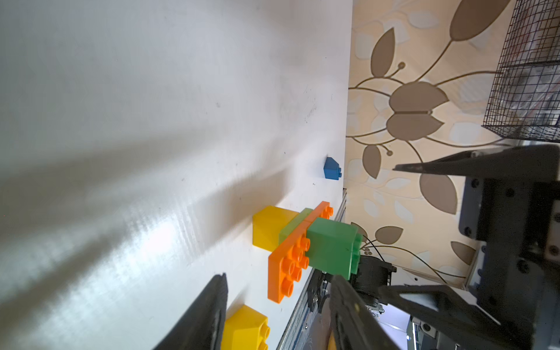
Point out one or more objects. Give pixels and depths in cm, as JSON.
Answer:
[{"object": "yellow brick", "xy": [245, 328], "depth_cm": 17.0}]

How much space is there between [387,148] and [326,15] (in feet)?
1.411

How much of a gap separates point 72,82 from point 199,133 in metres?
0.060

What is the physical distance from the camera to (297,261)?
0.475 ft

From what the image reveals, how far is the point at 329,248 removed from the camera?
0.158 meters

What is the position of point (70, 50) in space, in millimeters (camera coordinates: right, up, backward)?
(-78, 43, -72)

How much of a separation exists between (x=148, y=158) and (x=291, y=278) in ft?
0.386

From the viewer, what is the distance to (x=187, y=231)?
12.8 cm

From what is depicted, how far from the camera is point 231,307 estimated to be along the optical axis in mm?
181

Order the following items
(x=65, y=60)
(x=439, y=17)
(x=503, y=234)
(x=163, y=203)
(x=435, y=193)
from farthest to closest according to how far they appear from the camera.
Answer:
(x=435, y=193), (x=439, y=17), (x=503, y=234), (x=163, y=203), (x=65, y=60)

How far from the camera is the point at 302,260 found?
0.157 m

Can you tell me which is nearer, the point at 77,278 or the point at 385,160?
the point at 77,278

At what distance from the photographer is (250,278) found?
205mm

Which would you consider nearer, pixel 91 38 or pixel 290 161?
pixel 91 38

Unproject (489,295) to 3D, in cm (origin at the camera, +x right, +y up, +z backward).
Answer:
(17.0, -9.1, -15.7)

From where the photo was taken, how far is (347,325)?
0.073 meters

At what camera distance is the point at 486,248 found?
0.169m

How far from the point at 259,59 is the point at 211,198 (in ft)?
0.392
